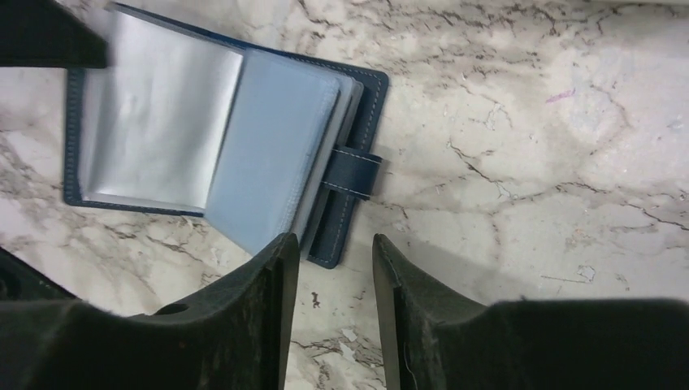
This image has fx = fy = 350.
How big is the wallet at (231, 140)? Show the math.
Real size ~ 14.9 cm
Opposite edges: (67, 98), (374, 178)
Size in the image = sqrt((374 - 67)**2 + (178 - 98)**2) = 317 px
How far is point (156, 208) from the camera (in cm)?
19.8
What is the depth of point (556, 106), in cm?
14.9
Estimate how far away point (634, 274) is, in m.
0.14
